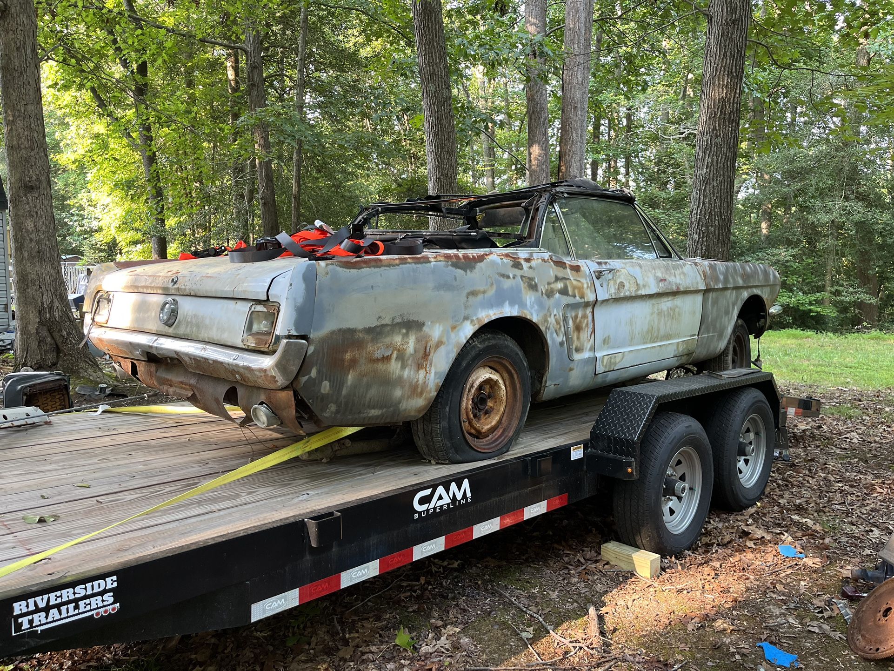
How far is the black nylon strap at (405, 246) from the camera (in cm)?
289.1
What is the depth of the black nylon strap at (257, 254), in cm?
301.6
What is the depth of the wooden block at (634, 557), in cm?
366.6
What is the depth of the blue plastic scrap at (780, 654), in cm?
290.6
